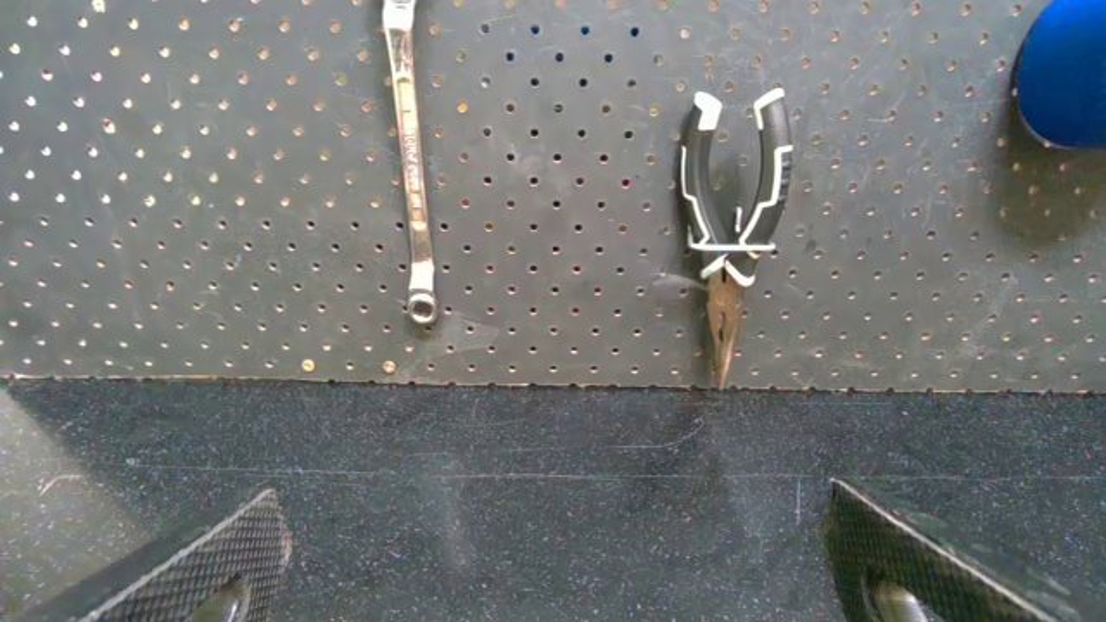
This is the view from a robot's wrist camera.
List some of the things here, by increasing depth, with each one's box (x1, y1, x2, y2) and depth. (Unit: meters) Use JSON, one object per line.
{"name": "black needle-nose pliers", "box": [679, 88, 793, 389], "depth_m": 0.293}
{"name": "silver metal wrench", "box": [382, 0, 439, 325], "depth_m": 0.316}

